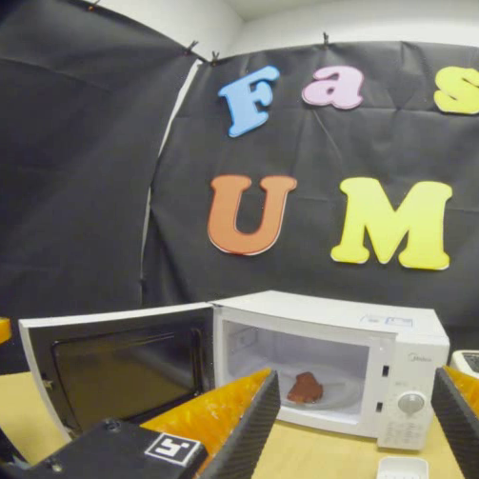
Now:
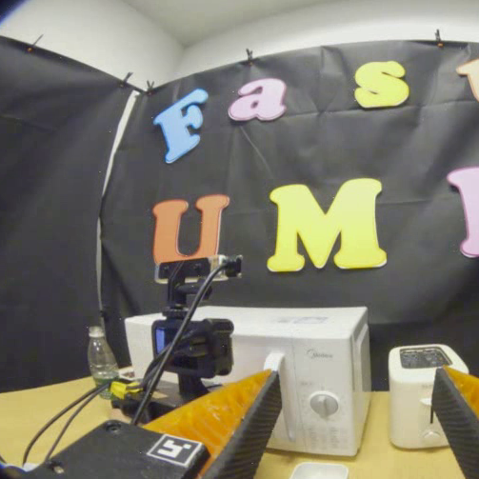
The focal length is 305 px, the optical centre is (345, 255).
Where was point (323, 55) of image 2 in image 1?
[403, 51]
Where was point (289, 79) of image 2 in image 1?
[366, 70]
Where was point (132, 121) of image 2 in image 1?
[194, 89]
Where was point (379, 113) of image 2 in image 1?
[455, 119]
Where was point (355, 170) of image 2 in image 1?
[427, 172]
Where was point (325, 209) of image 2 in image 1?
[394, 207]
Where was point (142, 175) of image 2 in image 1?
[202, 146]
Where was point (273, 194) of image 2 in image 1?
[344, 184]
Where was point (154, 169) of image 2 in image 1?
[216, 141]
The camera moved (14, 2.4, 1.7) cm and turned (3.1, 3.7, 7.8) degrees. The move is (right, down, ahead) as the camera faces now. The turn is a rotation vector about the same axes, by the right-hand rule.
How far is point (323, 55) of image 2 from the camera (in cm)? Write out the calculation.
Match in image 1: (403, 51)
Lens distortion: too large to triangulate
Depth by eye ≈ 102.6 cm
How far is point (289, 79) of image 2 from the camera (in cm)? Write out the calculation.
Match in image 1: (366, 70)
Lens distortion: too large to triangulate
Depth by eye ≈ 103.6 cm
